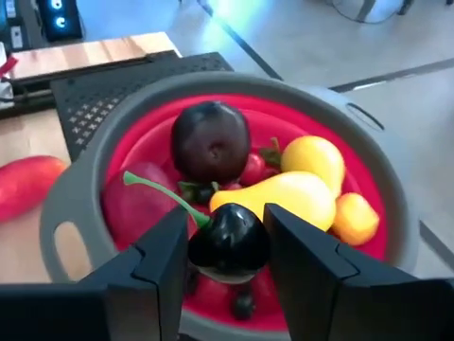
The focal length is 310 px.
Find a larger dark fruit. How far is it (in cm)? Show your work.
Position in the image: (209, 133)
Endpoints: (210, 101), (210, 182)
Apparent span = 182 - 101 = 81 px
Real span ~ 5.3 cm
Depth = focal length * real span / apparent span = 310 * 5.3 / 81 = 20.3 cm
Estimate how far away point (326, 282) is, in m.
0.063
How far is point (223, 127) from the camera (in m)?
0.195
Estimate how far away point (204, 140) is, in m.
0.192
